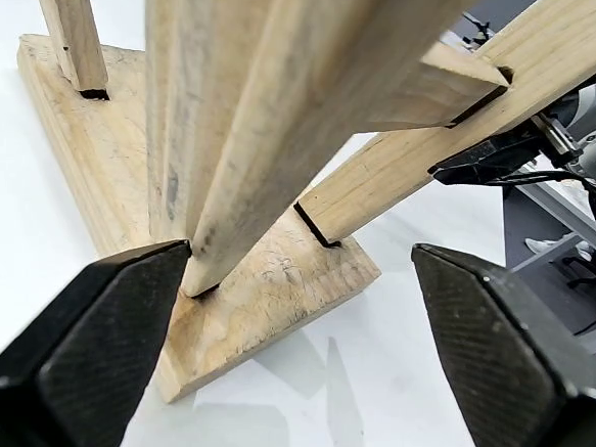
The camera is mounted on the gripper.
Depth to pixel (86, 88), please.

18.9 centimeters

i need the depth for pixel (332, 430)

15.0 centimeters

Estimate the camera's range to pixel (249, 336).

14.6 centimeters

I want to know how far pixel (255, 273) is from the camera.

16.9 centimeters

From this vantage point, how far off is pixel (416, 141)?

17.1 centimeters

From where the camera stands, is pixel (192, 283) or pixel (195, 194) closer?

pixel (195, 194)

For the log: distance between pixel (195, 194) and pixel (255, 273)?

9.2 centimeters

I'm wondering how far pixel (249, 336) is from pixel (332, 430).

6.4 centimeters

